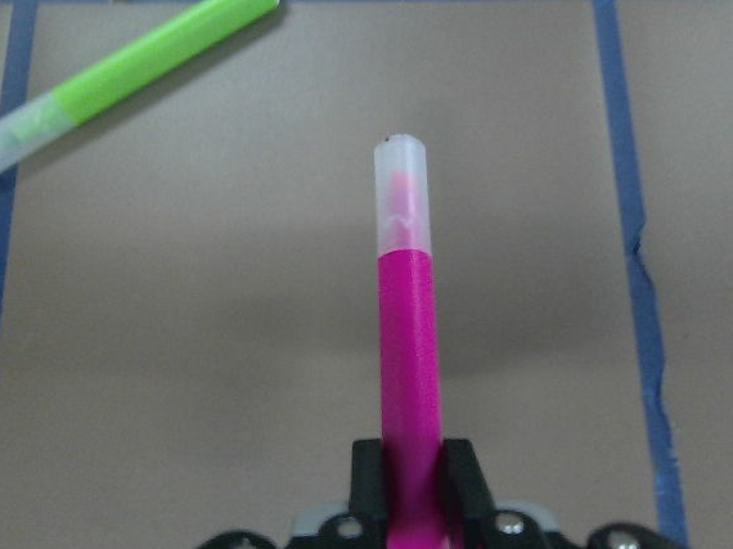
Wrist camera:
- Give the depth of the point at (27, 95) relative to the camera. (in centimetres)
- 23.4 centimetres.
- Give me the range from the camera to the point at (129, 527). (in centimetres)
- 19.9 centimetres.
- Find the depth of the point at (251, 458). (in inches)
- 8.0 inches.
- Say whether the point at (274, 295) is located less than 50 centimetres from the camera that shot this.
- Yep.
